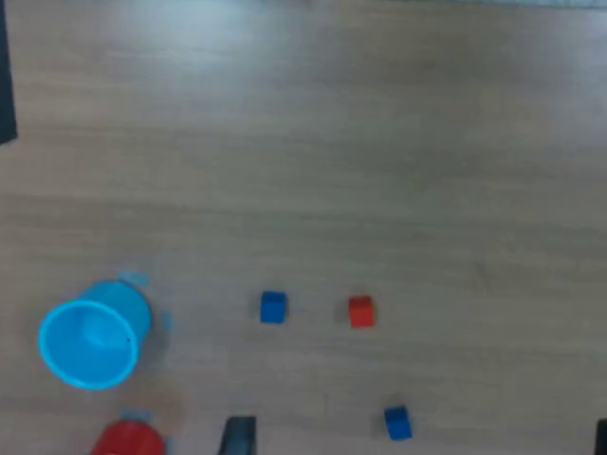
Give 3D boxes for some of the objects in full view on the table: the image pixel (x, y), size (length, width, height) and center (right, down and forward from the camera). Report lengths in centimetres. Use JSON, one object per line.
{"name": "red cube", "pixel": [360, 308], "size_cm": [2.5, 2.3, 2.7], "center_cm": [6.2, 9.0, 62.4]}
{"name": "blue cube", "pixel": [273, 304], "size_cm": [2.6, 2.6, 3.0], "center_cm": [-3.2, 8.5, 62.5]}
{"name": "blue cube", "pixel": [398, 425], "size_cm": [2.8, 2.7, 2.5], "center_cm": [10.9, 22.3, 66.6]}

